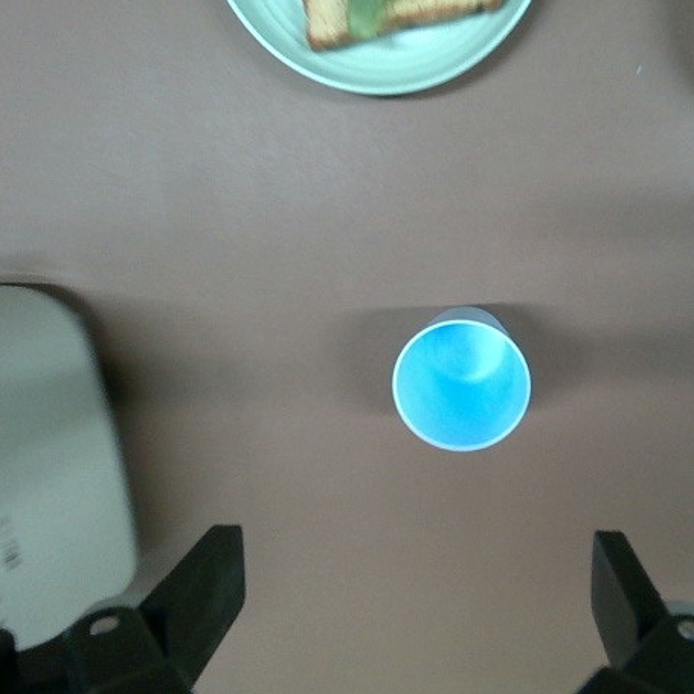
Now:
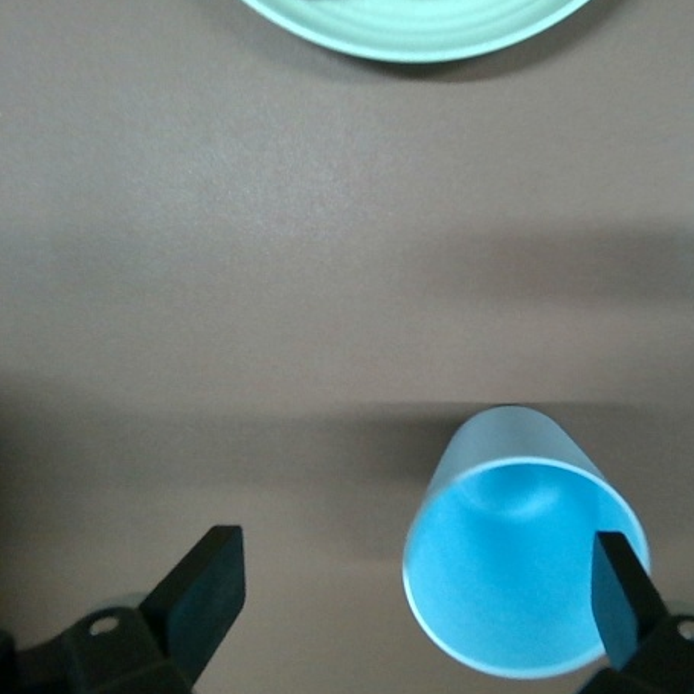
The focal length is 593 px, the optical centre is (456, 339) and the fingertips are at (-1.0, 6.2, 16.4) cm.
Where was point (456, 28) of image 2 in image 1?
[414, 67]
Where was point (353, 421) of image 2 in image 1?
[363, 321]
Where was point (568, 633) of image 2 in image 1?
[496, 427]
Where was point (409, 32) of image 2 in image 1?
[385, 72]
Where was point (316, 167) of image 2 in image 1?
[331, 158]
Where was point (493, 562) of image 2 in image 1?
[455, 399]
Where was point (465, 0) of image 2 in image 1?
[419, 49]
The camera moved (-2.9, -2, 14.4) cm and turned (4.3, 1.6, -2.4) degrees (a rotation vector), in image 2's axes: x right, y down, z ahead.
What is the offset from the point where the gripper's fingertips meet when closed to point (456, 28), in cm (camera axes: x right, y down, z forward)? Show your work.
Match in image 1: (414, 67)
Lens distortion: small
Corrected for the turn = (414, 67) rotated by (-4.3, -1.6, 2.4) degrees = (409, 117)
Parallax in y = 117 − 28 = 89 px
Pixels from centre = 117 − 339 = -222 px
Depth = (focal length × move down − pixels from centre × move ahead) / parallax = (593 × (-2) − (-222) × 14.4) / 89 = (-1186 − (-3196.8)) / 89 = 2010.8 / 89 = 22.6 cm
Right of the camera = (x − centre x) × depth / focal length = (456 − 456) × 22.6 / 593 = 0.0 cm
Down from the camera = (y − centre y) × depth / focal length = (28 − 339) × 22.6 / 593 = -11.9 cm
From the fingertips = (right, down, depth) − fingertips = (0.0, -11.9, 22.6) − (-1.0, 6.2, 16.4) = (1.0, -18.1, 6.2) cm
Would closing now pinch that exact spot? no
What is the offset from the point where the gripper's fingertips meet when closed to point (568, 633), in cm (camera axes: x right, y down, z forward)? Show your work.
Match in image 1: (496, 427)
Lens distortion: small
Corrected for the turn = (496, 427) rotated by (-4.3, -1.6, 2.4) degrees = (475, 474)
Parallax in y = 474 − 633 = -159 px
Pixels from centre = 474 − 339 = 135 px
Depth = (focal length × move down − pixels from centre × move ahead) / parallax = (593 × (-2) − 135 × 14.4) / (-159) = (-1186 − 1944) / (-159) = -3130 / (-159) = 19.7 cm
Right of the camera = (x − centre x) × depth / focal length = (568 − 456) × 19.7 / 593 = 3.7 cm
Down from the camera = (y − centre y) × depth / focal length = (633 − 339) × 19.7 / 593 = 9.8 cm
From the fingertips = (right, down, depth) − fingertips = (3.7, 9.8, 19.7) − (-1.0, 6.2, 16.4) = (4.7, 3.6, 3.3) cm
Would closing now pinch that exact spot? no
